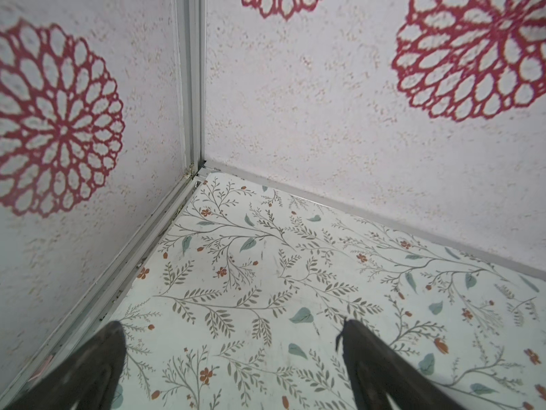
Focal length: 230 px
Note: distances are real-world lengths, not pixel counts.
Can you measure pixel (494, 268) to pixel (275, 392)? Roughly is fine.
It's about 41 cm.
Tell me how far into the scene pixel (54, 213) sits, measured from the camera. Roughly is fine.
Roughly 22 cm from the viewpoint.
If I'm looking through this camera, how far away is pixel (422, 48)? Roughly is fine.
33 cm from the camera.
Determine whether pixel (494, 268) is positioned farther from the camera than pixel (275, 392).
Yes.
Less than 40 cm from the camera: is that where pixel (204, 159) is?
No.
